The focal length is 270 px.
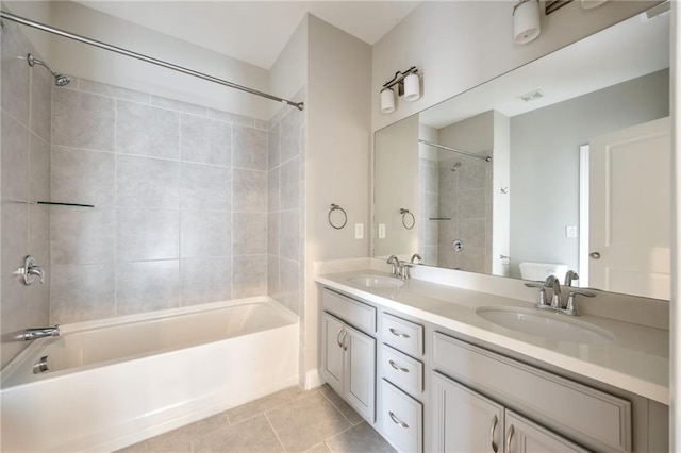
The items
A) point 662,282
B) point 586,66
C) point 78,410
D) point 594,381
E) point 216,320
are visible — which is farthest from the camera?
point 216,320

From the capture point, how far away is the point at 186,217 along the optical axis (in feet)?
7.35

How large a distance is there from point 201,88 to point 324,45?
1.11 meters

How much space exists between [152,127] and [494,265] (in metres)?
2.56

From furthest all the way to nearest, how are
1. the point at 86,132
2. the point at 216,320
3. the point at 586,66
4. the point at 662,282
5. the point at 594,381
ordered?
1. the point at 216,320
2. the point at 86,132
3. the point at 586,66
4. the point at 662,282
5. the point at 594,381

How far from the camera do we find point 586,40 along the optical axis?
44.2 inches

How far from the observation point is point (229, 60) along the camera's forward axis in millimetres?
2414

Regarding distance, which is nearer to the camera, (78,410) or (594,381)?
(594,381)

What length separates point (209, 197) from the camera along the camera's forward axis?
2334 mm

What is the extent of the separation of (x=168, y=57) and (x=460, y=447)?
10.1 feet

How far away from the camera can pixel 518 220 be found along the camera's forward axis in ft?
4.41

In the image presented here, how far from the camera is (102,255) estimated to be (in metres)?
1.93

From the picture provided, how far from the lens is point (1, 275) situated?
1.28m

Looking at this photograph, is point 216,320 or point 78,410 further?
point 216,320

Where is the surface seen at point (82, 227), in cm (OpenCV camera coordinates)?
(-178, 0, 187)

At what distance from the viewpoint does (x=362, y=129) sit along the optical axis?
7.21ft

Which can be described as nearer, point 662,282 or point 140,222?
point 662,282

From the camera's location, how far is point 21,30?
4.82 ft

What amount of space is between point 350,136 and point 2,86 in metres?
1.88

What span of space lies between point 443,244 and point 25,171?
242 cm

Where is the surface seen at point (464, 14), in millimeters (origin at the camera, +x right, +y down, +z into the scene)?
(711, -1218, 1549)

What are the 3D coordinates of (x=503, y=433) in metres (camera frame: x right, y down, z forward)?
(0.56, 0.71, 0.93)

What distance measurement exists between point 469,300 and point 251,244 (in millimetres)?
1921
